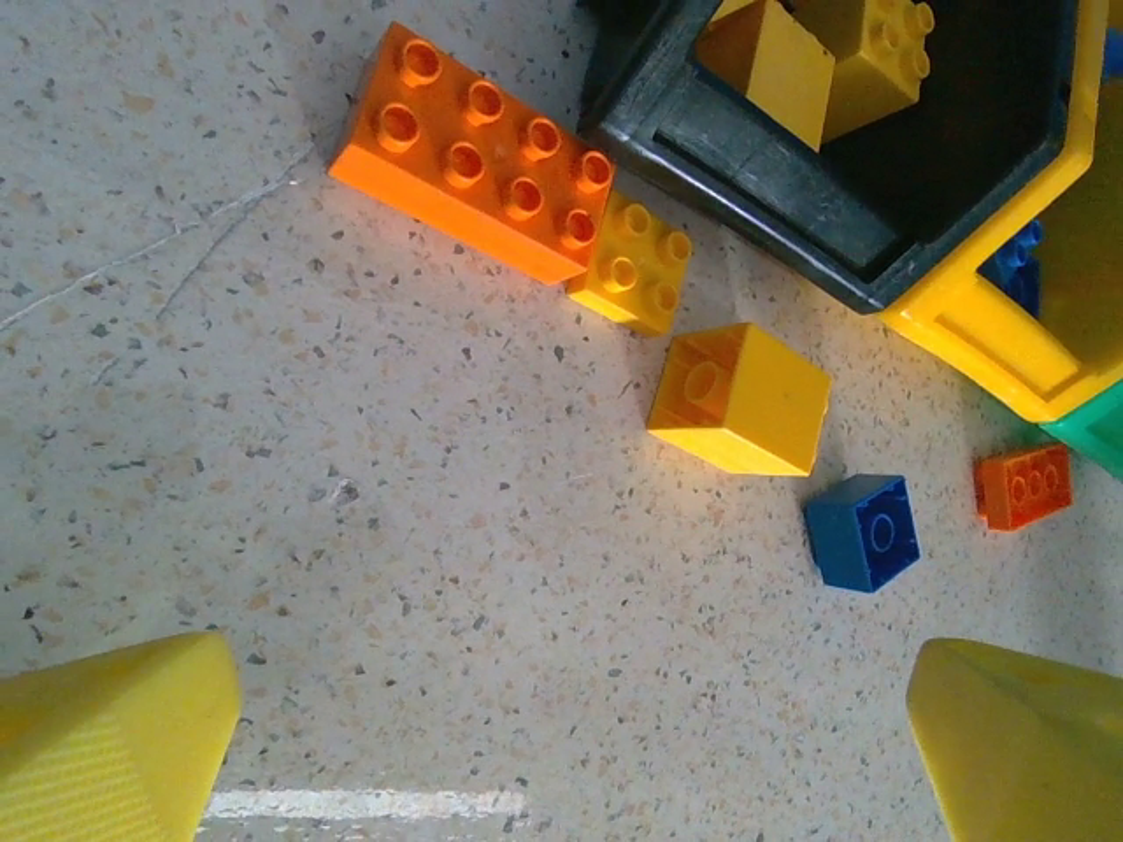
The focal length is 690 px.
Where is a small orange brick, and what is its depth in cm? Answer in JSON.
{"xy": [1022, 486], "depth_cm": 30.5}
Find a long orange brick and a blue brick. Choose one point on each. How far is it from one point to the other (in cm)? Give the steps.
Long orange brick: pixel (469, 155), depth ≈ 15.3 cm
Blue brick: pixel (862, 530), depth ≈ 23.0 cm
Difference across the image ≈ 15.6 cm
Depth difference = 23.0 − 15.3 = 7.7 cm
Straight-line distance = √(difference across the image² + depth difference²) = √(15.6² + 7.7²) = 17.4 cm
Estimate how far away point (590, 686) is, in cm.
19.1
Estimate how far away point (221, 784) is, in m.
0.141
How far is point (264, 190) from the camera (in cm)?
14.9
